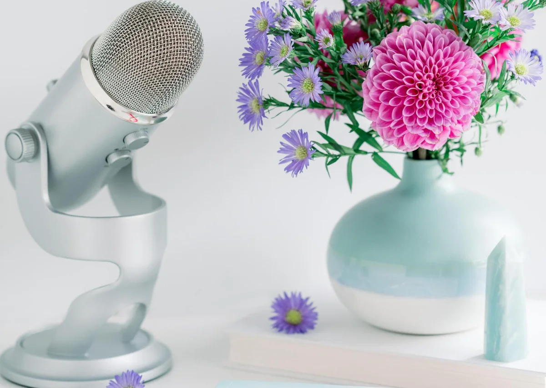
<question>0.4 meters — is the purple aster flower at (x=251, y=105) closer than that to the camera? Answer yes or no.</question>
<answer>no</answer>
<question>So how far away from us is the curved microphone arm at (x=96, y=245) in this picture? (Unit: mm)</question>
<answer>771 millimeters.</answer>
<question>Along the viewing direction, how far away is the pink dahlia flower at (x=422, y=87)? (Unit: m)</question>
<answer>That's 0.705 meters.</answer>
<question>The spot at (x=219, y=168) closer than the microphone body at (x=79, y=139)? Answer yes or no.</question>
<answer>no</answer>
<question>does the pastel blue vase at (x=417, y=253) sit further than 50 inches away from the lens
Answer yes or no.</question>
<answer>no</answer>
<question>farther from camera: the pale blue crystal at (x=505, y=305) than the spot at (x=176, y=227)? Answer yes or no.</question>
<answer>no</answer>
